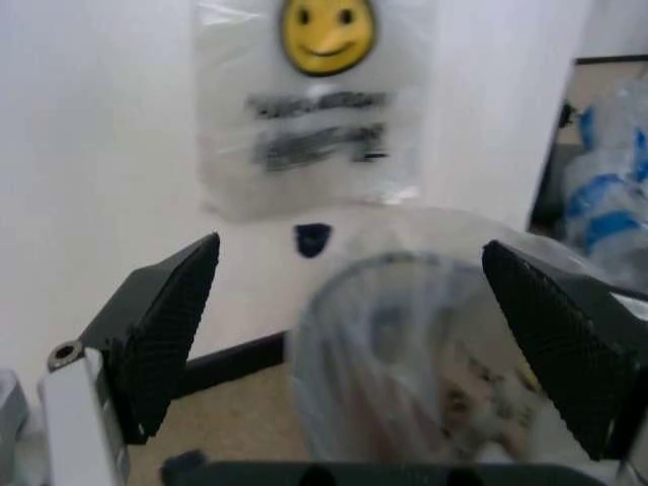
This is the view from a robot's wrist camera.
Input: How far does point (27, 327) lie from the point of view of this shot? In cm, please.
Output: 41.1 cm
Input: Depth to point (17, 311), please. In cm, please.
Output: 39.9 cm
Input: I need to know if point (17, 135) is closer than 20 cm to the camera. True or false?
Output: false
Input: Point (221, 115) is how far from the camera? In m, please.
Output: 0.399 m
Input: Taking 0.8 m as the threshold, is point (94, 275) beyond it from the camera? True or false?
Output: false
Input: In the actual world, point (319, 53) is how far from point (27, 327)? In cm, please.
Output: 45.2 cm
